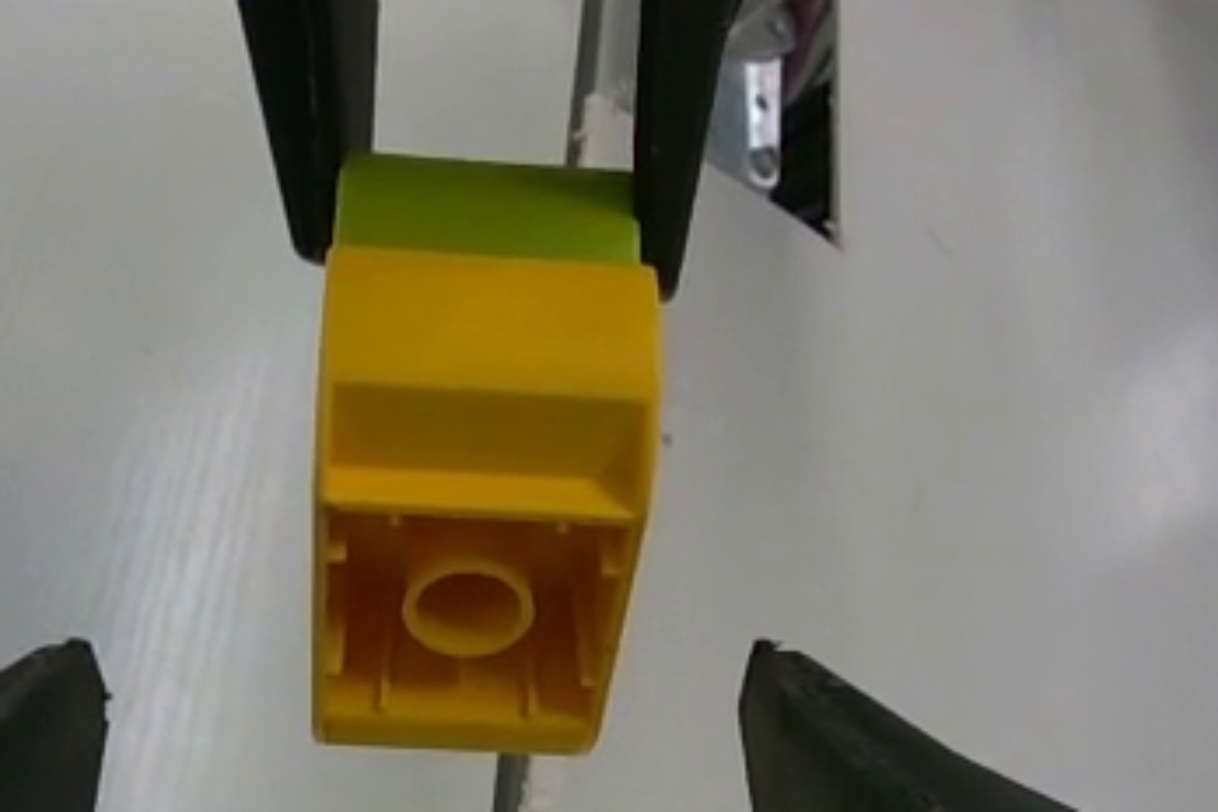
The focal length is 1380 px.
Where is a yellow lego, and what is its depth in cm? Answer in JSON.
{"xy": [484, 372], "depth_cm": 12.5}
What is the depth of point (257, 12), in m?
0.131
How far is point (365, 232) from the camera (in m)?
0.136
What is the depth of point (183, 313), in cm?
36.0
